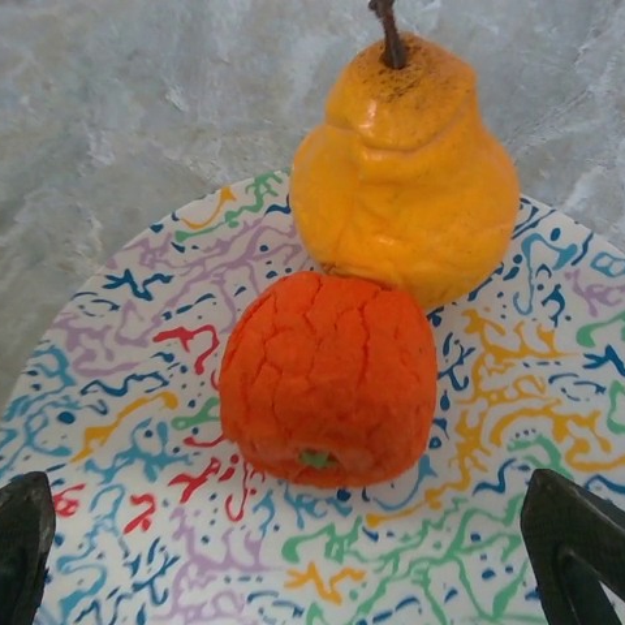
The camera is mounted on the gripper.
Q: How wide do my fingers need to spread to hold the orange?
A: 5.5cm
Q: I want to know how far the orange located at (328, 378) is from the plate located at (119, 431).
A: 9.7cm
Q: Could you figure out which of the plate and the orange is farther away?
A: The plate
